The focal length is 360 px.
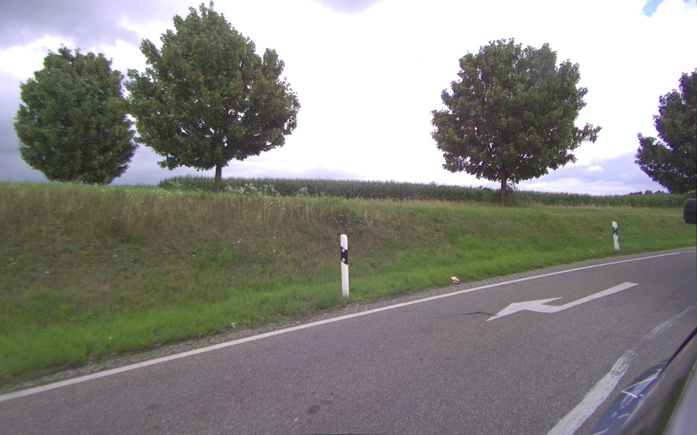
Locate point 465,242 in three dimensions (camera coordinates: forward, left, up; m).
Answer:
(11.50, -3.88, -0.89)

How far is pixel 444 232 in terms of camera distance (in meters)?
11.8

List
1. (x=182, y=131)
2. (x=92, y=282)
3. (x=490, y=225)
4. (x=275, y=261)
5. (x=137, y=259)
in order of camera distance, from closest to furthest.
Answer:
(x=92, y=282) < (x=137, y=259) < (x=275, y=261) < (x=490, y=225) < (x=182, y=131)

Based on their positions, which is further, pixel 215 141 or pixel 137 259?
pixel 215 141

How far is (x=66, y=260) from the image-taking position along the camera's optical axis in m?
6.27

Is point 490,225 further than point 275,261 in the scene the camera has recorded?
Yes

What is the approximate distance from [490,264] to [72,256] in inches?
339

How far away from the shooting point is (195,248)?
25.0 feet

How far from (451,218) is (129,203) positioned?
32.4 ft

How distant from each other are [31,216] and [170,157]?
1138cm

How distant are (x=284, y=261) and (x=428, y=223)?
18.8ft

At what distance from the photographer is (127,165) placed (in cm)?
3241

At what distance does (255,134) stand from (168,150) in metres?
4.09

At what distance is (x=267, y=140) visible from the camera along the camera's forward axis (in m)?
17.8

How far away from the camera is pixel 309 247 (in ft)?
29.7

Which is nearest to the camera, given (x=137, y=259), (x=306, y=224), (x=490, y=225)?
(x=137, y=259)

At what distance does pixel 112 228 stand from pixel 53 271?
1.38 metres

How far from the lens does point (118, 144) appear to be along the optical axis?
3016 centimetres

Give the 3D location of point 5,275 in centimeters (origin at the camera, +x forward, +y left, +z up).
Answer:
(566, 532, -94)

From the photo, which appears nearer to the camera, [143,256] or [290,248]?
[143,256]

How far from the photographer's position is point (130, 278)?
20.8ft

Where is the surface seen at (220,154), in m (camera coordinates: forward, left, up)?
(17.20, 5.88, 2.72)

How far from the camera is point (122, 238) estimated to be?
23.5 feet
